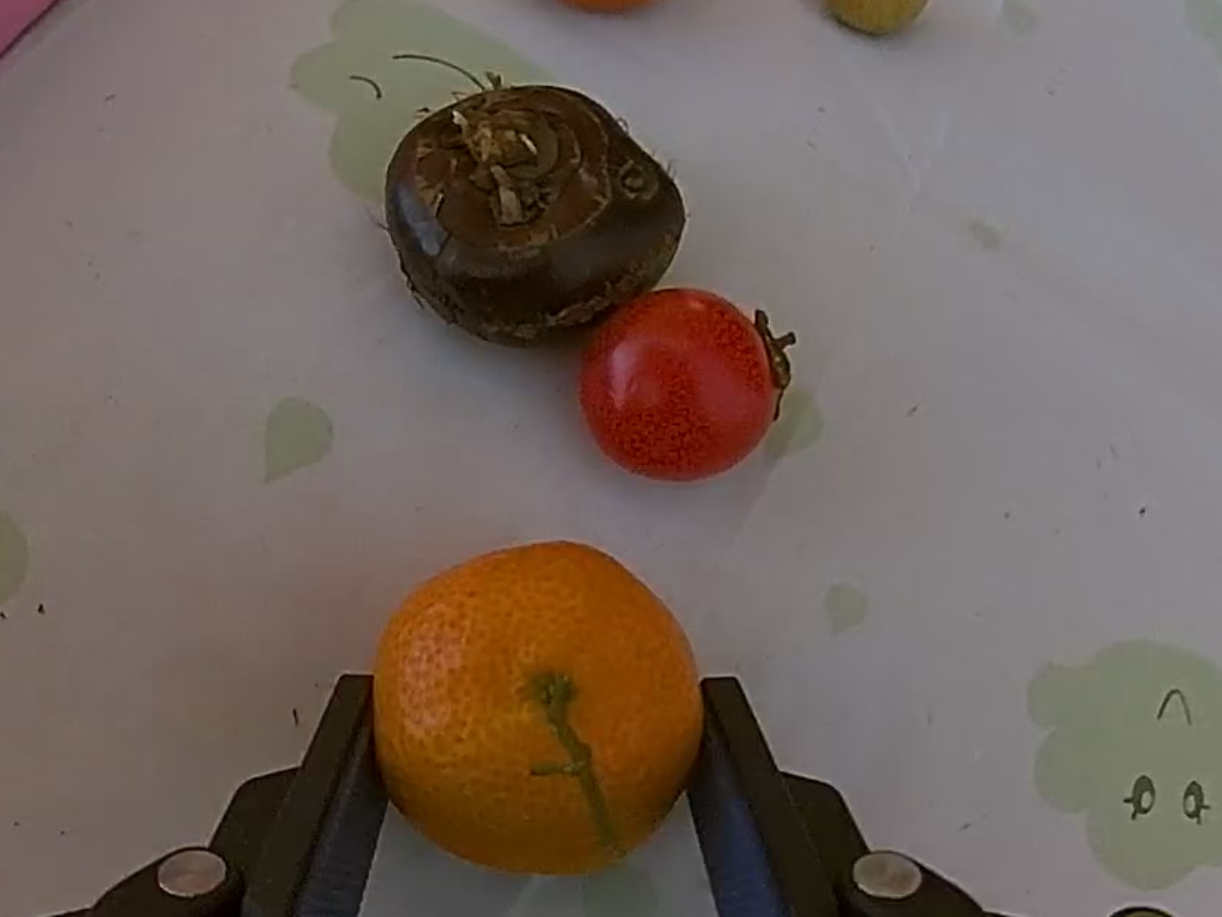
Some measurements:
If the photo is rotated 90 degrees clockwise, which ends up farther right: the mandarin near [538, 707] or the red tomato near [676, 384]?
The red tomato.
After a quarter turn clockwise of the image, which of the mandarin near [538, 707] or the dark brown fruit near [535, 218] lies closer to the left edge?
The mandarin.
